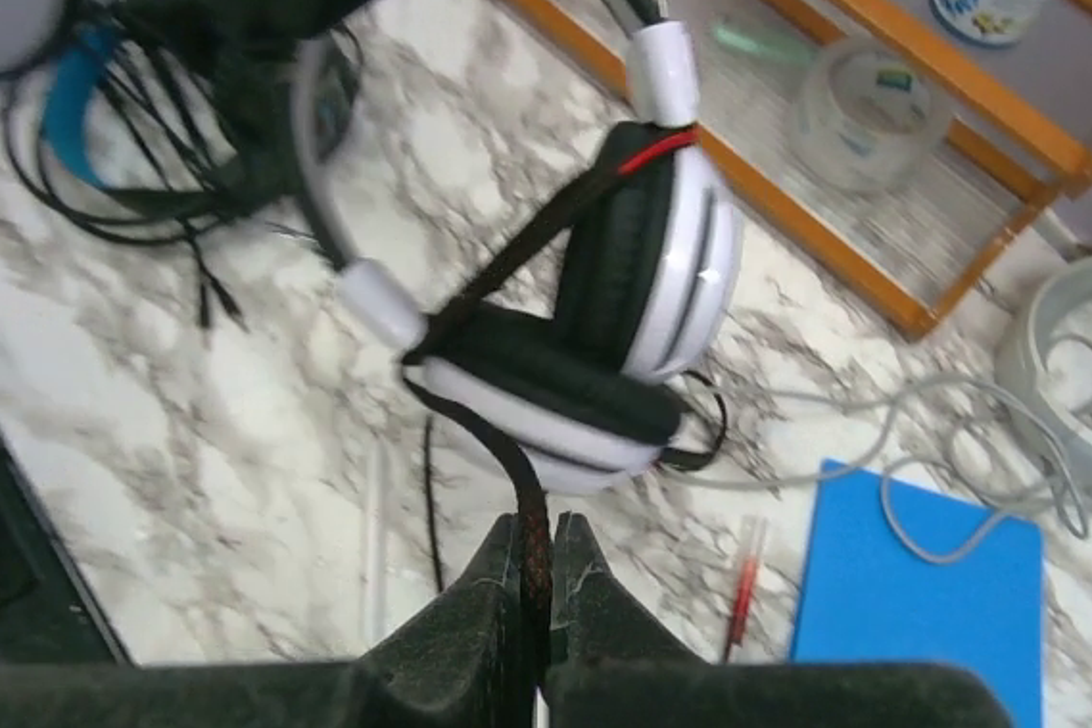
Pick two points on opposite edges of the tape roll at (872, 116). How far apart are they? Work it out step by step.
Actual span ≈ 10.4 cm
Edges: (806, 77), (918, 161)
Span in pixels = √((918 − 806)² + (161 − 77)²) = 140 px
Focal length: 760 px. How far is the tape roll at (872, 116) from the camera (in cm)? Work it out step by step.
Depth = focal length × actual span ÷ span in pixels = 760 × 10.4 ÷ 140 = 56.5 cm
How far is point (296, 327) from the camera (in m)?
0.508
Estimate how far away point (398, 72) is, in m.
0.588
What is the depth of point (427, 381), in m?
0.279
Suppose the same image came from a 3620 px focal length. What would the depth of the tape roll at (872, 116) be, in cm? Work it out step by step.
Depth = focal length × actual span ÷ span in pixels = 3620 × 10.4 ÷ 140 = 268.9 cm
